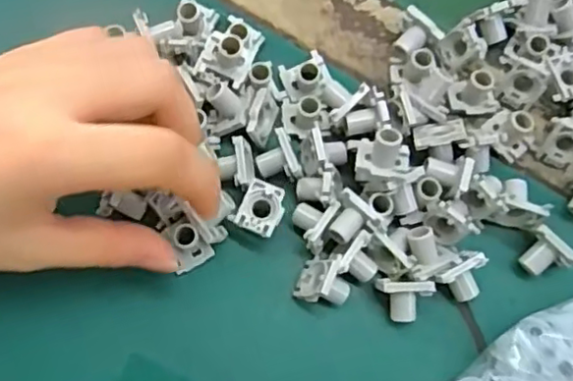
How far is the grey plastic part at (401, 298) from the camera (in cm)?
25.3
